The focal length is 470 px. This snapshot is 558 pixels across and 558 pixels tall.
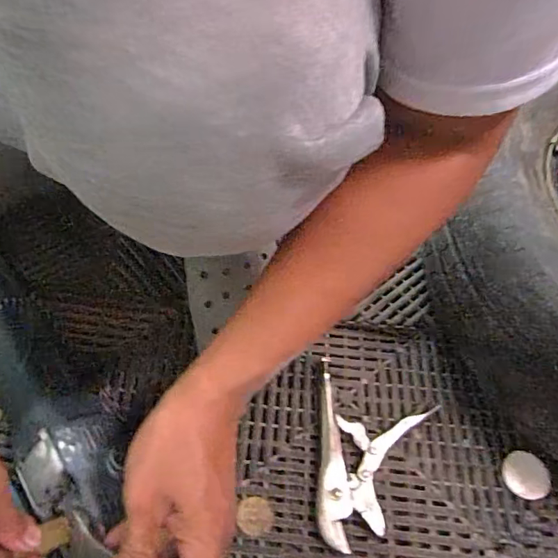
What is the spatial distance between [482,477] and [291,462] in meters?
0.20

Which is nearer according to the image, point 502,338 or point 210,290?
point 502,338

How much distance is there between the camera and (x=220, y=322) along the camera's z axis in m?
0.50

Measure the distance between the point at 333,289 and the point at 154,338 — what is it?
0.962ft

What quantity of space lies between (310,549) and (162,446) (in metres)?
0.23

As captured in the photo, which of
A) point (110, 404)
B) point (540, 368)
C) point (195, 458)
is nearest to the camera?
point (195, 458)

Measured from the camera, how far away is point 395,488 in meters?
0.48

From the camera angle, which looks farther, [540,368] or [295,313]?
[540,368]

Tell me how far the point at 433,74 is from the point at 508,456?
42.8cm

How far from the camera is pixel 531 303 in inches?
16.60

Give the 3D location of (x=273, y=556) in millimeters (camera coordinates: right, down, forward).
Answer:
(-6, 258, 430)

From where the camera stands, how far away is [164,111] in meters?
0.14

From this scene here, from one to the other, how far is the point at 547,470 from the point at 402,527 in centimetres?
16.8

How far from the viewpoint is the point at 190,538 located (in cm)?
27.7

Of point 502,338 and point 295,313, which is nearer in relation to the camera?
point 295,313

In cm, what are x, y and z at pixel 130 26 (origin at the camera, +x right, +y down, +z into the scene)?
(-3.9, -6.5, 12.4)

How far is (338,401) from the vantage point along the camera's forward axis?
1.692 feet

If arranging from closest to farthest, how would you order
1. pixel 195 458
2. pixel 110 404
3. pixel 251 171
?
pixel 251 171, pixel 195 458, pixel 110 404

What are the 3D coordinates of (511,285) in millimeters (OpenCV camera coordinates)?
(204, 7, 434)

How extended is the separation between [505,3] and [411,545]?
443mm

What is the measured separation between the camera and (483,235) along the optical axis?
18.07 inches

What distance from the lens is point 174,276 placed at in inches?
22.40

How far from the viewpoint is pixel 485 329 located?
46.1 cm
